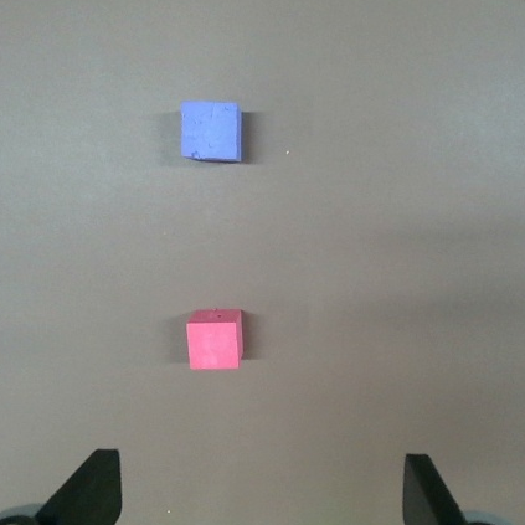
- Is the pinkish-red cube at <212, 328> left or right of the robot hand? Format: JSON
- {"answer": "left"}
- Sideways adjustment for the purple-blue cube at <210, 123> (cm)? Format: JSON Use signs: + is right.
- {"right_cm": -8.1}
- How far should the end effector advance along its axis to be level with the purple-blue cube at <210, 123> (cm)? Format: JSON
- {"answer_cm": 38.0}
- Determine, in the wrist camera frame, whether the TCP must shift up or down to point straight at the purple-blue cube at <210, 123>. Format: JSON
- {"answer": "up"}
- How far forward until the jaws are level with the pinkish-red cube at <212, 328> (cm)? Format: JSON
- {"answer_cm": 41.4}
